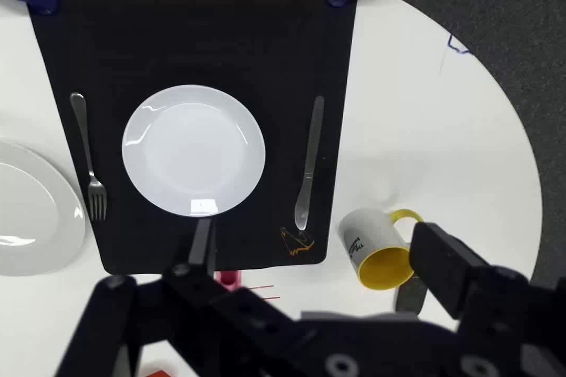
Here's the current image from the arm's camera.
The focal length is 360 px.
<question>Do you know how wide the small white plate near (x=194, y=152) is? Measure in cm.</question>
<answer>19.0</answer>
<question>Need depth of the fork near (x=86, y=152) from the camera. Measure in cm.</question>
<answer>48.2</answer>
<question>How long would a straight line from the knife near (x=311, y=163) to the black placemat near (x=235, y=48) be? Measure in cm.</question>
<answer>18.9</answer>
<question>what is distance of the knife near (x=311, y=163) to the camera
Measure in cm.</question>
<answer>51.3</answer>
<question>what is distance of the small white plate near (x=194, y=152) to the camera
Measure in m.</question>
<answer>0.491</answer>
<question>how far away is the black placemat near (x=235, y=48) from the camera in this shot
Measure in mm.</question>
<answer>431</answer>
